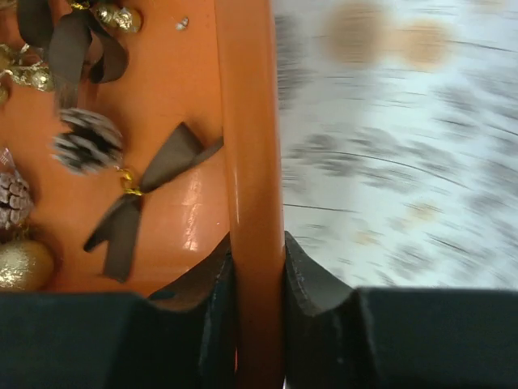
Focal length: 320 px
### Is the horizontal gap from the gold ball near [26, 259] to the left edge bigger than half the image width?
no

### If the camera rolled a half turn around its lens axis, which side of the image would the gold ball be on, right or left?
right

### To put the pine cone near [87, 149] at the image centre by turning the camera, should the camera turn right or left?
left

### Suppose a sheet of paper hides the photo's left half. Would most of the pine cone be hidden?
yes

